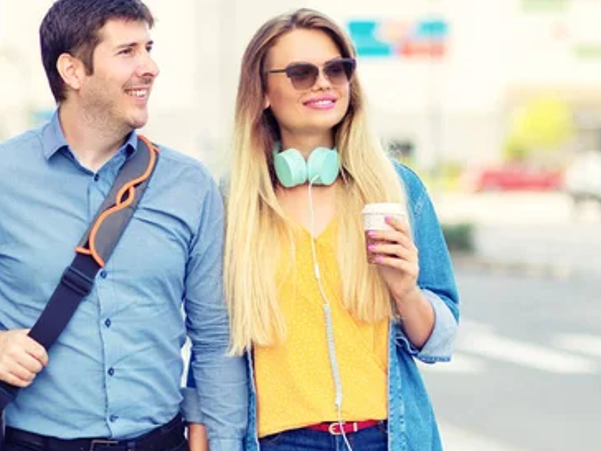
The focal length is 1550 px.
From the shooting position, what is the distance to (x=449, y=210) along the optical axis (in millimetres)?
51269

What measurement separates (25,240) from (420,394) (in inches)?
35.8

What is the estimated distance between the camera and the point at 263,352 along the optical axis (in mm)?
3335

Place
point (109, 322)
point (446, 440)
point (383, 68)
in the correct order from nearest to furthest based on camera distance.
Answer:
point (109, 322) → point (446, 440) → point (383, 68)

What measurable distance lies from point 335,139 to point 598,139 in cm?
7531

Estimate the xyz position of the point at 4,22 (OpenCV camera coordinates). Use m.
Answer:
(-14.02, -9.60, 73.61)

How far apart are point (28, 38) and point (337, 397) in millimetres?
72925

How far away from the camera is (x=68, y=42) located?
3.28m

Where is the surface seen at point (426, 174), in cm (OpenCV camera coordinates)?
(574, -233, 7051)

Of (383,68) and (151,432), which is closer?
(151,432)

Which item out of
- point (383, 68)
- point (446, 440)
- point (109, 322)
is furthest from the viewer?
point (383, 68)

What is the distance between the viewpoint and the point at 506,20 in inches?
2999

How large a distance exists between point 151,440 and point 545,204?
174ft

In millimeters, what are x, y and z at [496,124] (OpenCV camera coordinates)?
(9593, -4937, 76098)

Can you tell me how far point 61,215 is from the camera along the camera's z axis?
10.6 feet

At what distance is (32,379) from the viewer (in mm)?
3098

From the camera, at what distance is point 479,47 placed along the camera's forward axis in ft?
249

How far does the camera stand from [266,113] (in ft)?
11.7

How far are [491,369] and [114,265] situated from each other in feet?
34.8

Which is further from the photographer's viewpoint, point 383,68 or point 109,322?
point 383,68

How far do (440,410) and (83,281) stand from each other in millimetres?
8268

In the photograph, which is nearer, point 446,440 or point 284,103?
point 284,103

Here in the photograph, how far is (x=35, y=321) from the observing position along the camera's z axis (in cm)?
319
